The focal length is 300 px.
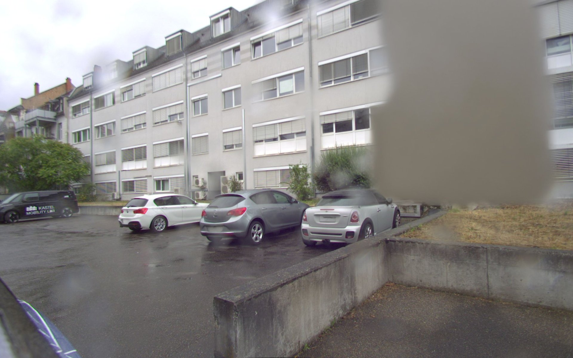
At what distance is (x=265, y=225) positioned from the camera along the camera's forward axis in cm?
830

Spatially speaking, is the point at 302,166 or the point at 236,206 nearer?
the point at 236,206

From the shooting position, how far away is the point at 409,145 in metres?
15.5

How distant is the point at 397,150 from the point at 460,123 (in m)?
3.12

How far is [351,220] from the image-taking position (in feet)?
20.7

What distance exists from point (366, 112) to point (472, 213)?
13.9 m

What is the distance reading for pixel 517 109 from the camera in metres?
13.2

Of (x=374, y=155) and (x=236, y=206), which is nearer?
(x=236, y=206)

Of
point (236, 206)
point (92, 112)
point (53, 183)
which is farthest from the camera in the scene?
point (92, 112)

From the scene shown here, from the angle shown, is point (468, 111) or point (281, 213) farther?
point (468, 111)

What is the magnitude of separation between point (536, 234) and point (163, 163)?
87.3ft

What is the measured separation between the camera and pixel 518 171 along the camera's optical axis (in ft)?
43.1

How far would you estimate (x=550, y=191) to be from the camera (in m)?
12.6

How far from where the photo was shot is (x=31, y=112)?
3846 centimetres

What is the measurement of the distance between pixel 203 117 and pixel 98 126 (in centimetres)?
1646

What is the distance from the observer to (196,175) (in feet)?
79.6

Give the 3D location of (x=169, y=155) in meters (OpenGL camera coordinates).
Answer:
(-9.95, 1.90, -26.18)

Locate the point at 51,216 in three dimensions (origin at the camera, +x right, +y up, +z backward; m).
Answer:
(-15.41, -2.51, -19.93)

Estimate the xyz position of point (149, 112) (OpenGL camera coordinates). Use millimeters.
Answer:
(-12256, 5888, -27551)

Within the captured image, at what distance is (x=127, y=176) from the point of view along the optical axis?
2934 cm

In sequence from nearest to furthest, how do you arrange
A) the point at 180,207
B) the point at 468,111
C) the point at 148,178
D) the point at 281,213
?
the point at 281,213 < the point at 180,207 < the point at 468,111 < the point at 148,178

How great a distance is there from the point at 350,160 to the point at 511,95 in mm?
8042

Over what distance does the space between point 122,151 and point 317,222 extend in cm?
2886
